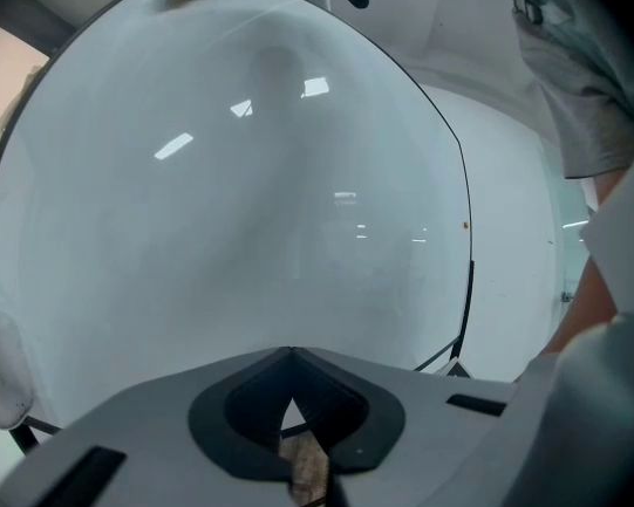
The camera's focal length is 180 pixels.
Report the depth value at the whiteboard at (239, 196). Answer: 0.149 metres.
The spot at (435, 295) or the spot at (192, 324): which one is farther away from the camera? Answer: The spot at (435, 295) is further.
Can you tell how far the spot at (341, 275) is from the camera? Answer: Around 0.221 metres.
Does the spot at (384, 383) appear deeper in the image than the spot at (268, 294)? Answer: No.
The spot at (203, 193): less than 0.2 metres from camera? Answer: Yes.
